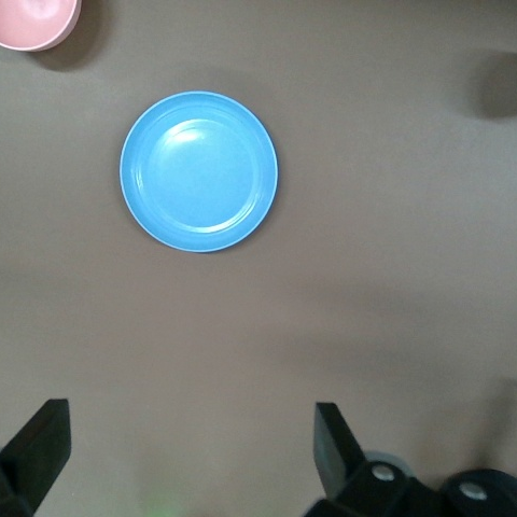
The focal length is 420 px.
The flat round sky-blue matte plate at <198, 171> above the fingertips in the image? Yes.
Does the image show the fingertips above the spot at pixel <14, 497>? Yes.
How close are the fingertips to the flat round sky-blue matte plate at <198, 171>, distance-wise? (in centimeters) 41.4 cm in a straight line.
